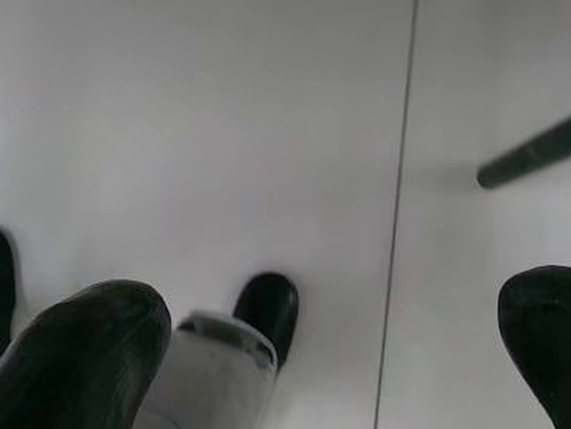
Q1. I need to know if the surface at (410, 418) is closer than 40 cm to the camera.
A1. No.

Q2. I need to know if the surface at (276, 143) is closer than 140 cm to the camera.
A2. Yes.

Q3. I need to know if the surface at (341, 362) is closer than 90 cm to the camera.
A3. Yes.

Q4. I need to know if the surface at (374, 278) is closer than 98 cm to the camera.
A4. Yes.

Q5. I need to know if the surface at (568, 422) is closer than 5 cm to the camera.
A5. No.

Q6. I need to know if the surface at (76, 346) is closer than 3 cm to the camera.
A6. No.

